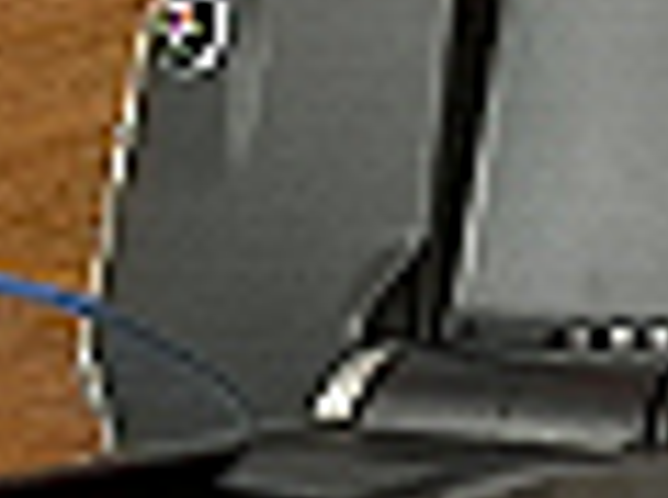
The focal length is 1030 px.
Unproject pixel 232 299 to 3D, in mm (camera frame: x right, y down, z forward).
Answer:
(-52, 27, 586)

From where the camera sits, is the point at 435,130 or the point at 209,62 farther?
the point at 209,62

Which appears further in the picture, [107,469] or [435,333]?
[435,333]

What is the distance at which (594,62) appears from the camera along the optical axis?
0.509 m

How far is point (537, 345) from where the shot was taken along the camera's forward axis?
0.498 m

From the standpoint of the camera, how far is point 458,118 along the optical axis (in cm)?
53.0

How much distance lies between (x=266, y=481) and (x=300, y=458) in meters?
0.015

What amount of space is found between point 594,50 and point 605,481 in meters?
0.291

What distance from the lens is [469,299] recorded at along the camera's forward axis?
0.524m

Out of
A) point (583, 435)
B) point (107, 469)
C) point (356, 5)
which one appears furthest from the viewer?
point (356, 5)

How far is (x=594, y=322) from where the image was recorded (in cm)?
48.3

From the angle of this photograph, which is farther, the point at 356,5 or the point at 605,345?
the point at 356,5

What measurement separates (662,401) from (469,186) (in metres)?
0.222

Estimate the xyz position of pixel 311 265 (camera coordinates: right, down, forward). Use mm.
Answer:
(-10, 9, 558)

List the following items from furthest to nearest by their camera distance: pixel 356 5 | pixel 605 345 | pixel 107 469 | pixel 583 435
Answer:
1. pixel 356 5
2. pixel 605 345
3. pixel 583 435
4. pixel 107 469

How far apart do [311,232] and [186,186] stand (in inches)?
3.72

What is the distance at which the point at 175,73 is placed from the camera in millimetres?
633

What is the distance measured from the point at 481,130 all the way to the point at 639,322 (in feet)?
0.449

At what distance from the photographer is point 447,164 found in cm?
52.6

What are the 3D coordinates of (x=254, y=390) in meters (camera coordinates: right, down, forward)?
(-0.038, 0.073, 0.566)

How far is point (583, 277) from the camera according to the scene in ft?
1.620

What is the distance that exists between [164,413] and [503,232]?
0.699ft

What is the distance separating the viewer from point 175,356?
591mm
